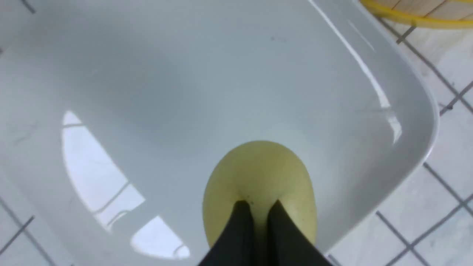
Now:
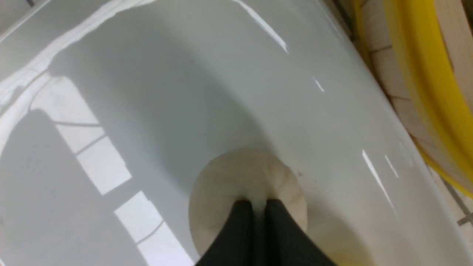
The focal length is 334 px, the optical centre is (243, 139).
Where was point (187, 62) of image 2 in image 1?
out of view
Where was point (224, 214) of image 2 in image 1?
moved
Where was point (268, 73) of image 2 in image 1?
out of view
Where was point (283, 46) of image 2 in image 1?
out of view
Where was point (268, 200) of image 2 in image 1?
on the gripper
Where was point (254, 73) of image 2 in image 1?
out of view
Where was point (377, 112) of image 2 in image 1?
out of view
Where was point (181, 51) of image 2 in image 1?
out of view
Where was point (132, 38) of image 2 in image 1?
out of view
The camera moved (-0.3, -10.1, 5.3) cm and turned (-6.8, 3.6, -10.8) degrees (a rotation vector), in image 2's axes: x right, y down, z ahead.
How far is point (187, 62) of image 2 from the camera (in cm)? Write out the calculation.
Same point in image 1: out of view, so can't triangulate
Depth by eye ≈ 16.7 cm
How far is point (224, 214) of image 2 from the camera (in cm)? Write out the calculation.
Same point in image 1: it moved, so can't triangulate
Depth by eye ≈ 12.1 cm
